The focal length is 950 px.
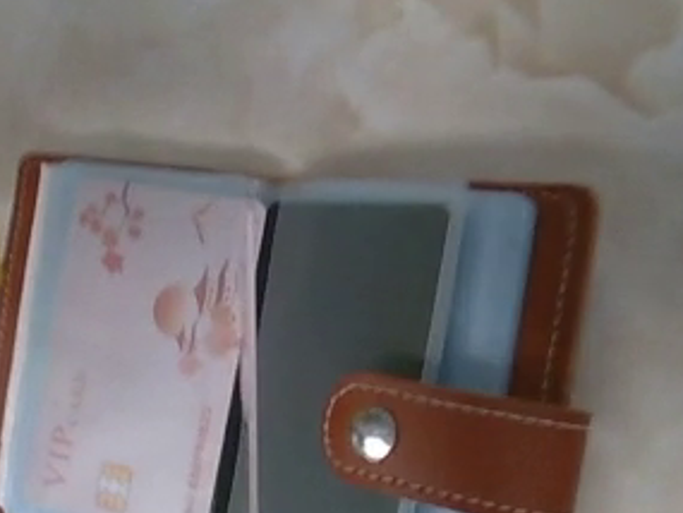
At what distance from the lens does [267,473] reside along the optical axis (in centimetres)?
20.3

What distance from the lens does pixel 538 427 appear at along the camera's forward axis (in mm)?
165

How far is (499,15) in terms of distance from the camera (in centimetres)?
22.0

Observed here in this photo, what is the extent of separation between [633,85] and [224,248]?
0.097 meters

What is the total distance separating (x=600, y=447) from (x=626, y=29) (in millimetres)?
89

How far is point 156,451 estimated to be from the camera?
0.734 ft

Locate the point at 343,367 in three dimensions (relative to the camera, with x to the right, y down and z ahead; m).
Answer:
(0.000, 0.023, 0.197)

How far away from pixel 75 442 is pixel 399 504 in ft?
0.310

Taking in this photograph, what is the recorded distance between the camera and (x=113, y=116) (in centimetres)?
25.5

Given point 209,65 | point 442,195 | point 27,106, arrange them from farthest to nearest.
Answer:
1. point 27,106
2. point 209,65
3. point 442,195

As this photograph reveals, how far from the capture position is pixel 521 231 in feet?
0.601

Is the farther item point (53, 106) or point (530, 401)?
point (53, 106)

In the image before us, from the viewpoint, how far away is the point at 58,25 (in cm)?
26.6

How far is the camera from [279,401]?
0.676ft

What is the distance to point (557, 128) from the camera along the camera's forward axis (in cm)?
21.2

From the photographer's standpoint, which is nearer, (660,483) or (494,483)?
(494,483)

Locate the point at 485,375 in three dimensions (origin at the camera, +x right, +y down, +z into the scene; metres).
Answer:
(0.027, 0.023, 0.181)

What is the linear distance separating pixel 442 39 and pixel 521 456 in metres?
0.104

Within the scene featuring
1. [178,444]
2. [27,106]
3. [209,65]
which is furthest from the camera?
[27,106]

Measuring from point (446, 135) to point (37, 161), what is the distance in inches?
4.25

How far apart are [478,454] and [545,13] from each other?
103 millimetres

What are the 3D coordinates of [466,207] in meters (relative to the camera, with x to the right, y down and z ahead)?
(0.024, -0.009, 0.189)

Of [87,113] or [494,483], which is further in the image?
[87,113]
